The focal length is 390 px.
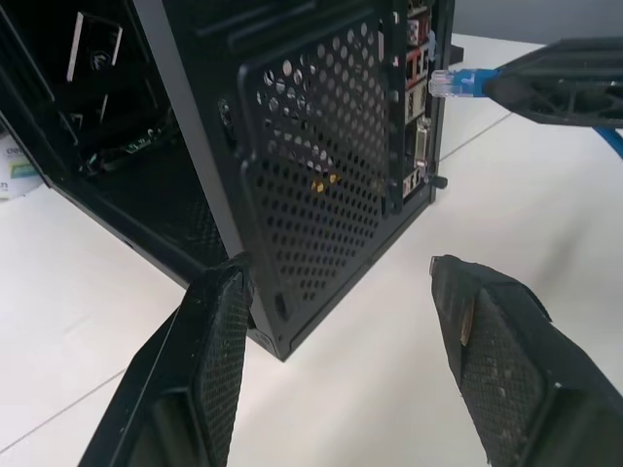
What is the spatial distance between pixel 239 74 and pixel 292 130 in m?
0.038

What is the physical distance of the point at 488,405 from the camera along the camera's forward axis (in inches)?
2.85

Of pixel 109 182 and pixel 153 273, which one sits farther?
pixel 109 182

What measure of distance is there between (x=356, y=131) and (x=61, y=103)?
0.343 m

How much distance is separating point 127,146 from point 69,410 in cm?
31.2

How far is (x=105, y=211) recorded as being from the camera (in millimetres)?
372

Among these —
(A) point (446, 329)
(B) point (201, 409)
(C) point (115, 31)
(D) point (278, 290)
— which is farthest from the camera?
(C) point (115, 31)

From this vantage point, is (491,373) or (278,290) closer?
(491,373)

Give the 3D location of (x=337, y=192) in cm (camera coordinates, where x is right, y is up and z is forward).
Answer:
(1.5, 2.4, 21.5)

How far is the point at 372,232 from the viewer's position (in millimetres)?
266

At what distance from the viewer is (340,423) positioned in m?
0.202

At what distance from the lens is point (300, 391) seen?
220 mm

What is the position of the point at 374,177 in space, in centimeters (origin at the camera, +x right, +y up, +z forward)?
(3.9, 3.6, 24.0)

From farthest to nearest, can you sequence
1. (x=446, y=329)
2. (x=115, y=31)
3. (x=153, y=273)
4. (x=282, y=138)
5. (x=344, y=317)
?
(x=115, y=31)
(x=153, y=273)
(x=344, y=317)
(x=282, y=138)
(x=446, y=329)

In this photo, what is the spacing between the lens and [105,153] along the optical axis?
0.434m

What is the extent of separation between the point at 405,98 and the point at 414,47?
2.9 centimetres

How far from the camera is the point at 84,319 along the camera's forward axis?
28.6 centimetres

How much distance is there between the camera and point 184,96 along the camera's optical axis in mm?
130

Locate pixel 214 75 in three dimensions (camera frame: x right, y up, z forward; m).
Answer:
(-0.033, 0.055, 0.131)

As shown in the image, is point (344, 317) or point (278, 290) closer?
point (278, 290)

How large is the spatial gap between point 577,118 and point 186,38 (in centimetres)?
14.5

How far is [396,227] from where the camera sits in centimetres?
29.4

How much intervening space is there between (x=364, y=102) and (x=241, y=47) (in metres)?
0.085
